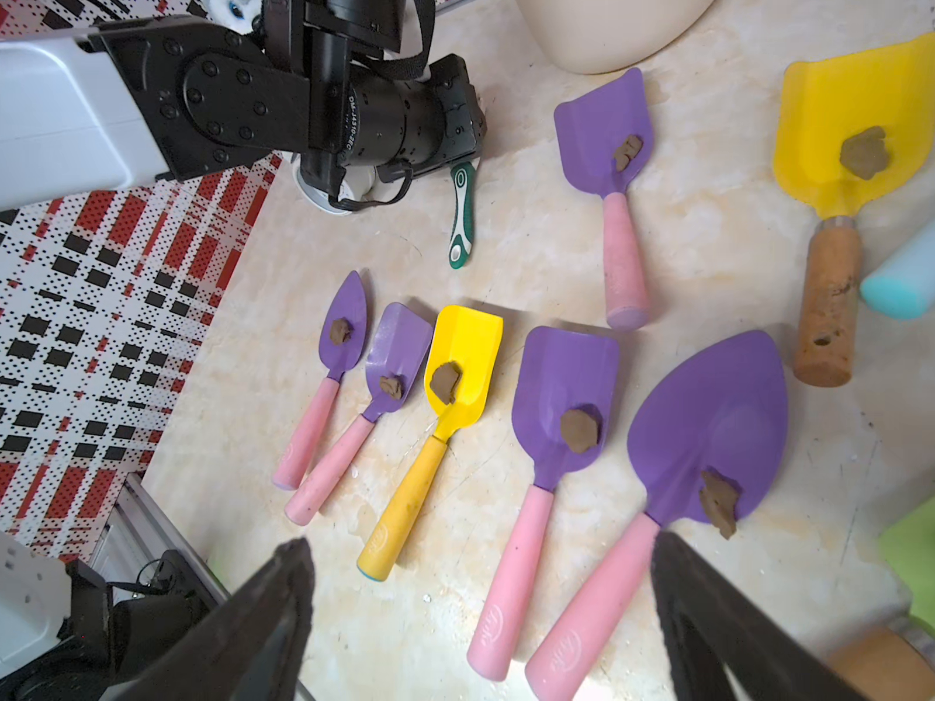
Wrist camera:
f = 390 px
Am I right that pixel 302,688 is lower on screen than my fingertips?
Yes.
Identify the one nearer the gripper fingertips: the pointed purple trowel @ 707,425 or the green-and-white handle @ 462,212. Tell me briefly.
The pointed purple trowel.
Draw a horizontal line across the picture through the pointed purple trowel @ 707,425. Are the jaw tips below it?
Yes.
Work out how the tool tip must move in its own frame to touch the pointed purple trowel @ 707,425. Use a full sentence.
The gripper should go 0.130 m to the right, 0.051 m down and 0.120 m forward.
